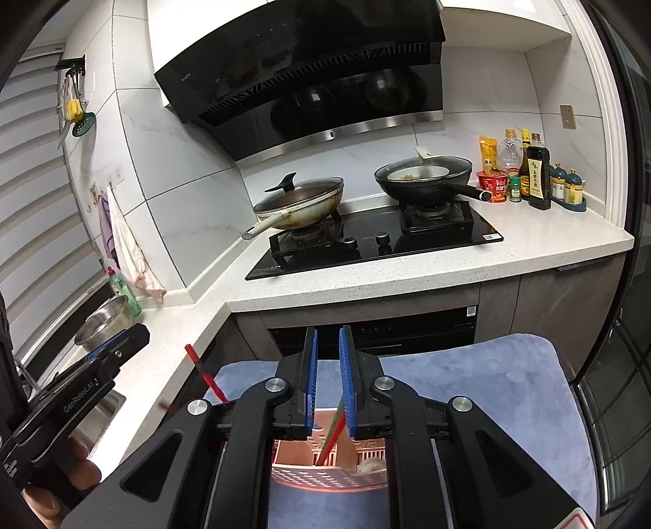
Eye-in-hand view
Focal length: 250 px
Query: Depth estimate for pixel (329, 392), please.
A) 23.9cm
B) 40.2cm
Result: B) 40.2cm
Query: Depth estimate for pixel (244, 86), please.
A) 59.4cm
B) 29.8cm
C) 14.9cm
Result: A) 59.4cm
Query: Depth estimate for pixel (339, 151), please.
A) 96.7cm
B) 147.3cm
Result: A) 96.7cm
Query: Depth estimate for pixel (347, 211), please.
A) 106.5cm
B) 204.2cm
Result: A) 106.5cm
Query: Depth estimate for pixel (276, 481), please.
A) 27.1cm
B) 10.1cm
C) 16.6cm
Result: A) 27.1cm
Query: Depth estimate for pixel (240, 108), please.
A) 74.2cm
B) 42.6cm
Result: A) 74.2cm
